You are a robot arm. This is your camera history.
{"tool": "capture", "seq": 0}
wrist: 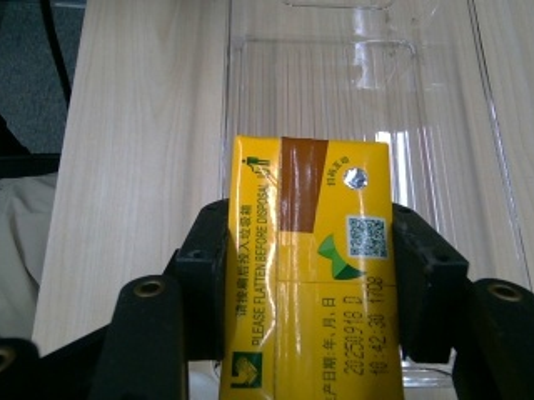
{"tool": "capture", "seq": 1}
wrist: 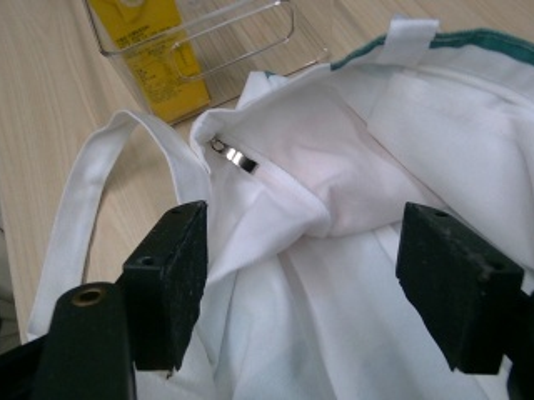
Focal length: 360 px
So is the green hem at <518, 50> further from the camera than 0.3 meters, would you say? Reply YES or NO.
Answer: NO
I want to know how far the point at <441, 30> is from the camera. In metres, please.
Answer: 0.291 meters
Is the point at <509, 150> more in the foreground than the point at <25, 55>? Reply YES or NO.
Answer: YES
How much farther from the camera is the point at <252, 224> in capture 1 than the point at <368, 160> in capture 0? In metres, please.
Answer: 0.122 meters
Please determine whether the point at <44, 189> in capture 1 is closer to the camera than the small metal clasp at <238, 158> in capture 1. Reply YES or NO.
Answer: NO
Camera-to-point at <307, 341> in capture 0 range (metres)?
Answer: 0.067 meters
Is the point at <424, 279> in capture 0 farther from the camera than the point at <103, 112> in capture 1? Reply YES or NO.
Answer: NO
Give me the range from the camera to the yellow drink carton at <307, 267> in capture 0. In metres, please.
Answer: 0.070 meters
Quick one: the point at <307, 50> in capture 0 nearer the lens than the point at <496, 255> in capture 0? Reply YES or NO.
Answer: NO
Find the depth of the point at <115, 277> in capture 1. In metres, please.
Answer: 0.233 meters
